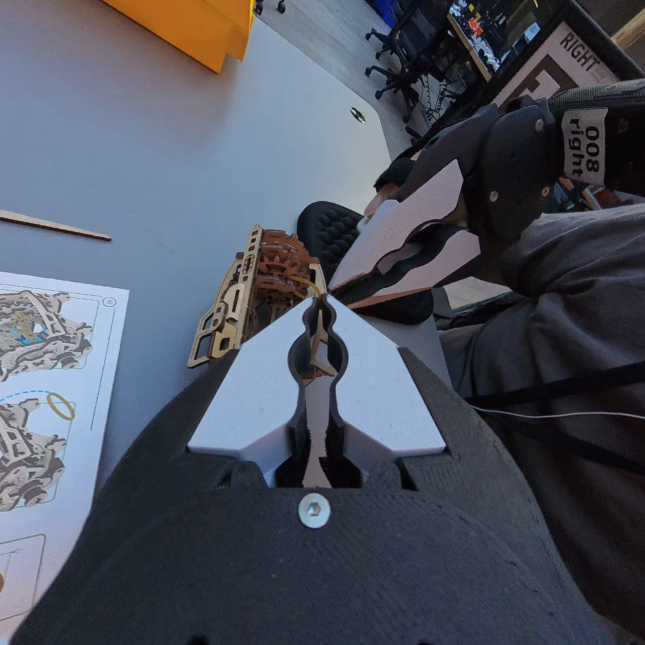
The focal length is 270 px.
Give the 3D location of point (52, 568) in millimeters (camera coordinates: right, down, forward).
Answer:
(-109, 99, 109)

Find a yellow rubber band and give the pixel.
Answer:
(307,283)

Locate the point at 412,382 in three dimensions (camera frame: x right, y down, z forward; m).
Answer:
(0.027, 0.018, 0.082)

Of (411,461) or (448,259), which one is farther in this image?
(448,259)

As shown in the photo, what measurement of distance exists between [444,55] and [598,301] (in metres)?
3.758

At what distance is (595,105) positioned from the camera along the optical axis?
0.134 m

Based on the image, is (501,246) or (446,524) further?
(501,246)

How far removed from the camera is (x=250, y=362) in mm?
90

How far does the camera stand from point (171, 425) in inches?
2.77

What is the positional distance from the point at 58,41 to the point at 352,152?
32.2 cm

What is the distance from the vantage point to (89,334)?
148 mm

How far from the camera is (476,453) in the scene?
6.3 cm

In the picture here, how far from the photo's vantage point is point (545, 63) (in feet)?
1.993

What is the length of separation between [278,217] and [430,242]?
15.2 centimetres

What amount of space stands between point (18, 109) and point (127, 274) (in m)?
0.130

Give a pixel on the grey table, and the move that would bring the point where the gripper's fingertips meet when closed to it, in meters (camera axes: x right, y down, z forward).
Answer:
[139,139], offset (-0.145, -0.131, 0.063)

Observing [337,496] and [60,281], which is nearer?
[337,496]

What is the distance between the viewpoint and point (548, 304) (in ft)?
1.015

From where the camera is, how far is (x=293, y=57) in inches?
16.63

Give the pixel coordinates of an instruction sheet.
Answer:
[52,349]
